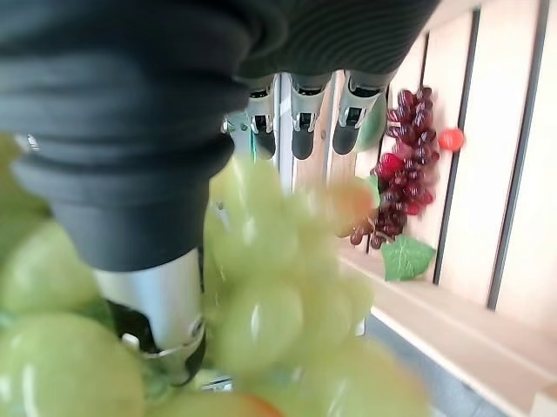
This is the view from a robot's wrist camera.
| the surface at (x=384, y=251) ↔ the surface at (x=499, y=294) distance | 0.108 m |
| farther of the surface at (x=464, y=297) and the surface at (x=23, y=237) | the surface at (x=464, y=297) |
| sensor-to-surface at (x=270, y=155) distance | 0.193 m |
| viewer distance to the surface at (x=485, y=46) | 0.272 m |
